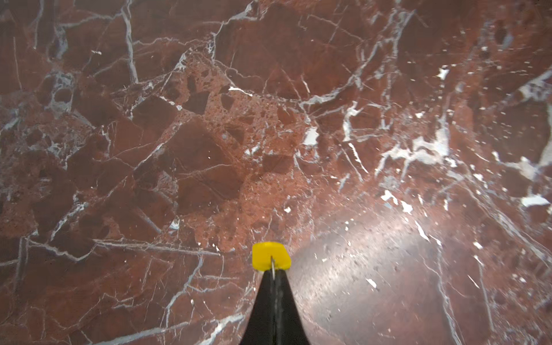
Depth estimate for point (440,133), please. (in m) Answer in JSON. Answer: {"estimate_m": 0.209}
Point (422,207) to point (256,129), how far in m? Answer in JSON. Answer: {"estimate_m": 0.196}
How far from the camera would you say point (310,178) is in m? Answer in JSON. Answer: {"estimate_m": 0.210}
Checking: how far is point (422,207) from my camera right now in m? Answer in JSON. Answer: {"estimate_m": 0.207}
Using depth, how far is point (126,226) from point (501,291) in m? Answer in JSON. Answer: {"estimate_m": 0.406}
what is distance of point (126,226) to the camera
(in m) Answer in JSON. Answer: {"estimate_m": 0.213}
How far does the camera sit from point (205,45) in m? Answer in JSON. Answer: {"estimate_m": 0.217}
